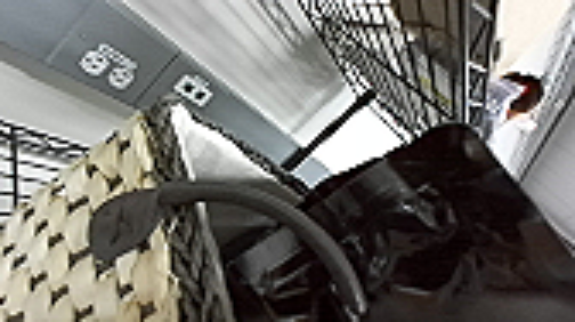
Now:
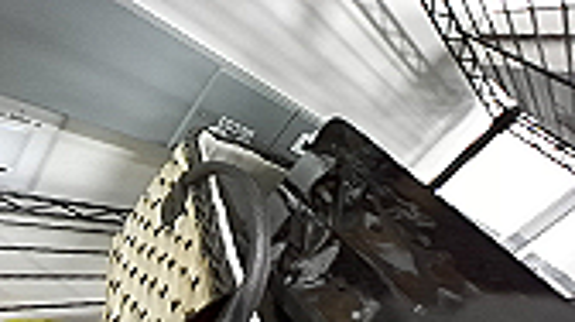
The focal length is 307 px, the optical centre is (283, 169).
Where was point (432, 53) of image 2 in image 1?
[304, 28]
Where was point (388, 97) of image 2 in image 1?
[270, 61]
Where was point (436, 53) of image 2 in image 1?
[306, 28]
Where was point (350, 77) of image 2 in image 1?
[233, 35]
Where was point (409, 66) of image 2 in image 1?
[285, 36]
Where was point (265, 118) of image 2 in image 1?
[146, 53]
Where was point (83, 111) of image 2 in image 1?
out of view
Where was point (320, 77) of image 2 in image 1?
[204, 29]
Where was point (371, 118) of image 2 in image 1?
[255, 78]
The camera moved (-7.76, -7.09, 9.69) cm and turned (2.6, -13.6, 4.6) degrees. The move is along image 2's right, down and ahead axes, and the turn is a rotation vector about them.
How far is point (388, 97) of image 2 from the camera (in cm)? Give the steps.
Same point in image 1: (270, 61)
Lens distortion: small
Corrected for the turn = (270, 61) rotated by (-2.6, 13.6, -4.6) degrees = (335, 73)
Disparity in x = 335 − 388 = -53 px
Pixels from centre = 335 − 283 = 52 px
Depth = (focal length × move right − pixels from centre × move ahead) ÷ disparity = (307 × (-7.76) − 52 × 9.69) ÷ (-53) = (-2382.32 − 503.88) ÷ (-53) = -2886.2 ÷ (-53) = 54.5 cm
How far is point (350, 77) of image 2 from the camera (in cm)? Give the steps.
Same point in image 1: (233, 35)
Lens distortion: small
Corrected for the turn = (233, 35) rotated by (-2.6, 13.6, -4.6) degrees = (297, 54)
Disparity in x = 297 − 350 = -53 px
Pixels from centre = 297 − 283 = 14 px
Depth = (focal length × move right − pixels from centre × move ahead) ÷ disparity = (307 × (-7.76) − 14 × 9.69) ÷ (-53) = (-2382.32 − 135.66) ÷ (-53) = -2517.98 ÷ (-53) = 47.5 cm
